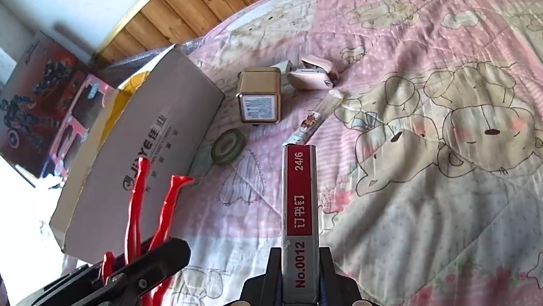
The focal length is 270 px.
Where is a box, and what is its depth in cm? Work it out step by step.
Pixel: (257, 84)
Opposite edges: (237, 95), (280, 95)
Span in the image = 280 - 237 = 43 px
Actual span ~ 4.5 cm
Depth = focal length * actual span / span in the image = 270 * 4.5 / 43 = 28.3 cm
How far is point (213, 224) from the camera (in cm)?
27.0
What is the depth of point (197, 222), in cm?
28.5
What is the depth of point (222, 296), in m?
0.22
